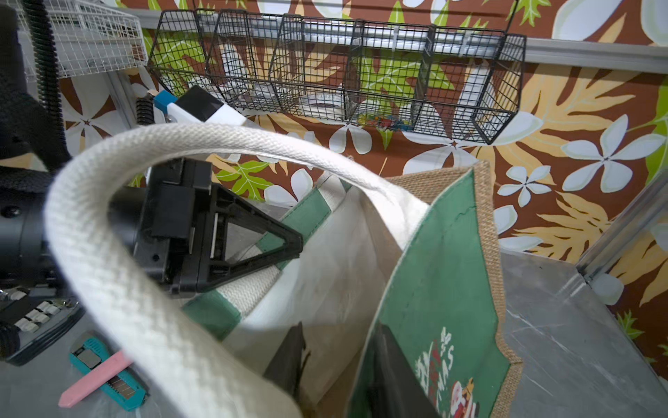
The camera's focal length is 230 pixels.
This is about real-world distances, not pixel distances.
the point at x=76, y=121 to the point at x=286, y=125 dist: 48 cm
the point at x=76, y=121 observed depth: 54 cm
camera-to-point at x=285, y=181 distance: 66 cm
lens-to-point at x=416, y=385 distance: 6 cm
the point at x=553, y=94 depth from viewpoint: 41 cm
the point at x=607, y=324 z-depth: 44 cm
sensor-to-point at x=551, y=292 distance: 49 cm
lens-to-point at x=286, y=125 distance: 57 cm
